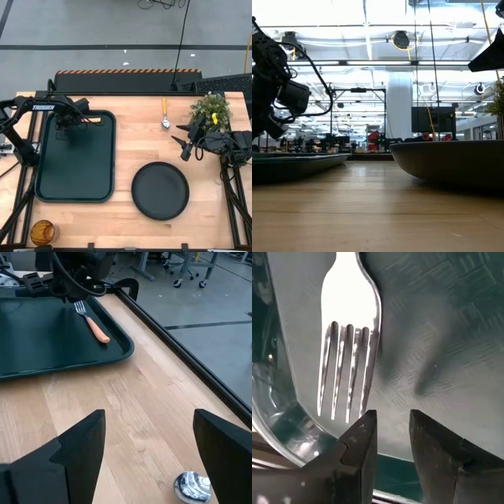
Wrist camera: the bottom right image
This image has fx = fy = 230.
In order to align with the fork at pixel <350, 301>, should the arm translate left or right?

left

